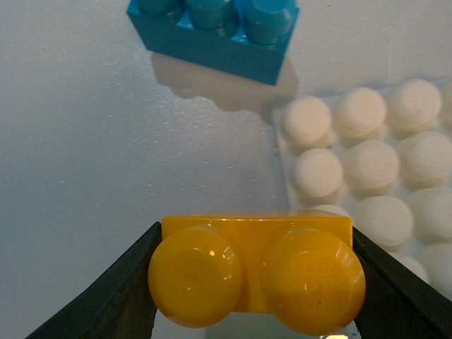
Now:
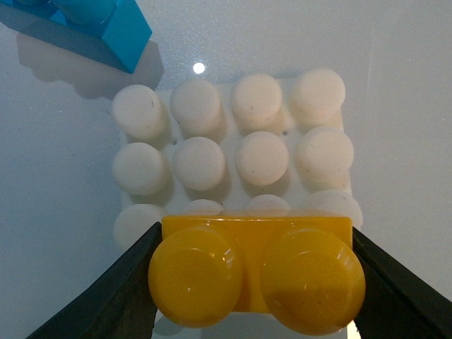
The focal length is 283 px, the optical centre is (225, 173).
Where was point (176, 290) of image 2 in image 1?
moved
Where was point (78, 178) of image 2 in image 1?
[235, 186]
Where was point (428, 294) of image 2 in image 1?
on the gripper
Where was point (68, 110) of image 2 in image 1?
[214, 123]
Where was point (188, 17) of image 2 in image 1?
[317, 31]
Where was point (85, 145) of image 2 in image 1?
[237, 155]
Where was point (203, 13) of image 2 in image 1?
[331, 28]
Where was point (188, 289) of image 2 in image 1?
moved
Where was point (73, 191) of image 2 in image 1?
[231, 199]
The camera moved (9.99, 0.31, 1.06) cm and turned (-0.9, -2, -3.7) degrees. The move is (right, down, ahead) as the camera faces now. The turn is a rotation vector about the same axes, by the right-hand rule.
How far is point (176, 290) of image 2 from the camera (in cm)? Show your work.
Match in image 1: it moved, so can't triangulate
Depth: about 7.1 cm
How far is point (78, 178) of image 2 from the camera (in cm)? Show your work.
Match in image 1: (235, 186)
Lens distortion: small
Corrected for the turn = (235, 186) rotated by (0.9, 2, 3.7) degrees = (244, 183)
Parallax in x = 244 - 78 = 166 px
Pixels from centre = 244 - 225 = 19 px
Depth = (focal length * move right - pixels from centre * move ahead) / parallax = (283 * 9.99 - 19 * 1.06) / 166 = (2827.17 - 20.14) / 166 = 2807.03 / 166 = 16.9 cm
